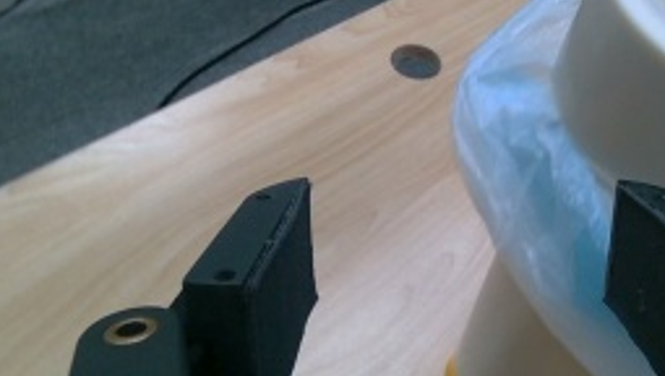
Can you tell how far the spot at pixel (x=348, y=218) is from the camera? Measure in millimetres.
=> I'd say 430 millimetres.
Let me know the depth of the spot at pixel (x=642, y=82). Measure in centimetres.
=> It's roughly 10.5 centimetres from the lens.
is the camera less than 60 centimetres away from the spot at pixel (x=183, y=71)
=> No.
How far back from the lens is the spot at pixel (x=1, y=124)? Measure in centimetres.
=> Close to 133.0 centimetres.
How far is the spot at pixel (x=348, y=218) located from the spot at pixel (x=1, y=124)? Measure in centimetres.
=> It's about 116.4 centimetres.
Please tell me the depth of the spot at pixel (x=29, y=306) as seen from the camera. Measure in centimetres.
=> The camera is 38.4 centimetres from the spot at pixel (x=29, y=306).
